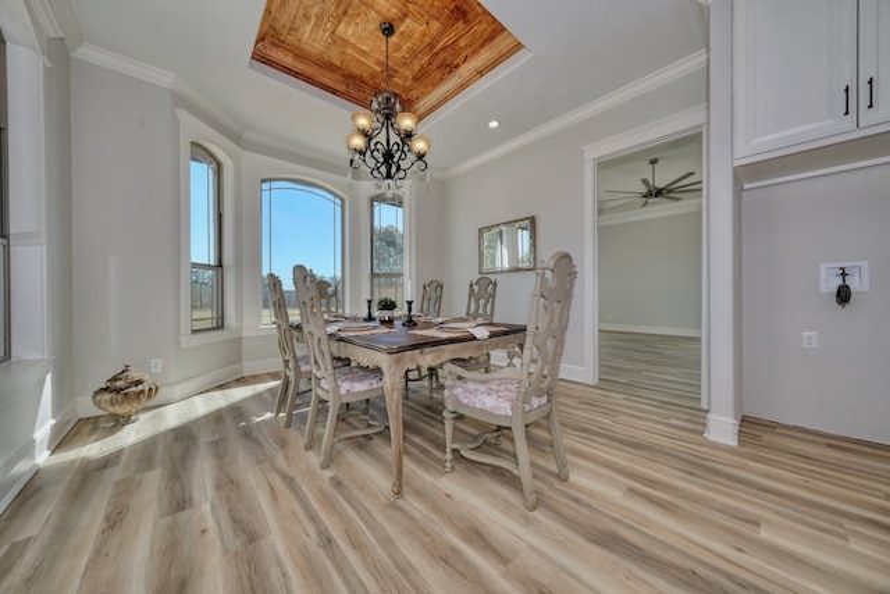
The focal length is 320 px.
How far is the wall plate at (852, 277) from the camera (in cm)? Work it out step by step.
Endpoints: (819, 279), (868, 275)
Physical size ≈ 32.4 cm
Apparent size = √((868 - 819)² + (279 - 275)²) = 49 px
Depth = focal length × physical size / apparent size = 320 × 32.4 / 49 = 211.6 cm
